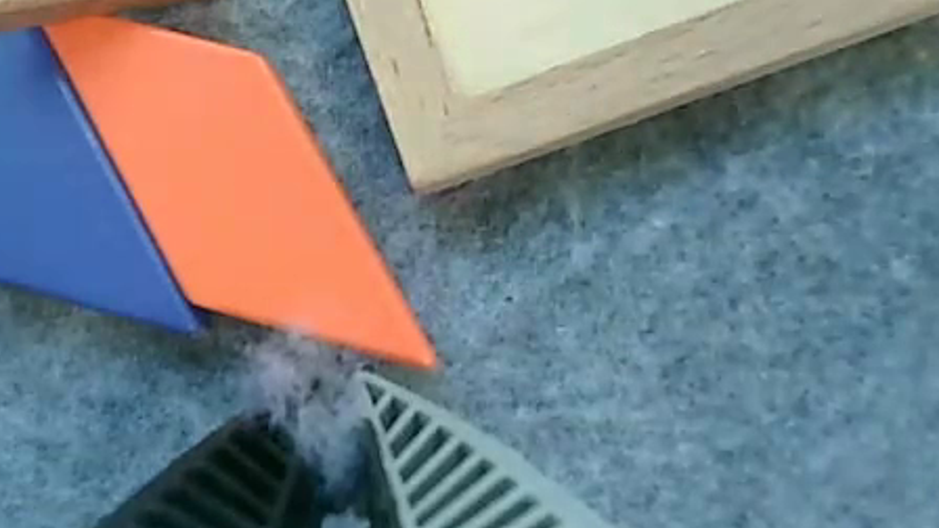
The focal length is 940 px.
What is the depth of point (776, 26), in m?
0.122
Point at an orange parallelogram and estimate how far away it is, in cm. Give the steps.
Pixel: (260, 237)
Edge pixels: (158, 243), (319, 152)
Span in the image = √((319 - 158)² + (243 - 152)²) = 185 px
Physical span ≈ 2.5 cm
Depth = focal length · physical span / span in the image = 940 · 2.5 / 185 = 12.7 cm
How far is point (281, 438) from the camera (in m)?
0.120
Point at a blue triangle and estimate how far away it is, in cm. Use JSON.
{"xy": [9, 195], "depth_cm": 12.9}
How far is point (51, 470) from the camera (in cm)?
13.7
